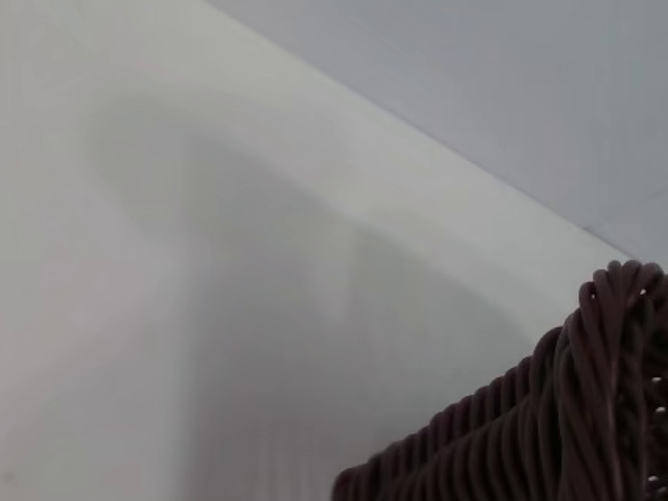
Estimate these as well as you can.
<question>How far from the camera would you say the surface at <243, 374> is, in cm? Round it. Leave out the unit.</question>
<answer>33</answer>
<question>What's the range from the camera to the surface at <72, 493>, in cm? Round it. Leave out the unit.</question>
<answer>26</answer>
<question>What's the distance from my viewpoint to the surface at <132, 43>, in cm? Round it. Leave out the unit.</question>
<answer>36</answer>
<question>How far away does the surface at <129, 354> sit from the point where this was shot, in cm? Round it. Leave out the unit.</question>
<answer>30</answer>
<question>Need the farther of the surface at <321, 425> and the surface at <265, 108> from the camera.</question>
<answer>surface at <265, 108></answer>
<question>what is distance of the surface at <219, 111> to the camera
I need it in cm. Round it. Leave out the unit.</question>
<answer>38</answer>
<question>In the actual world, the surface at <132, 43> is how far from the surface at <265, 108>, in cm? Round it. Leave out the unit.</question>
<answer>7</answer>
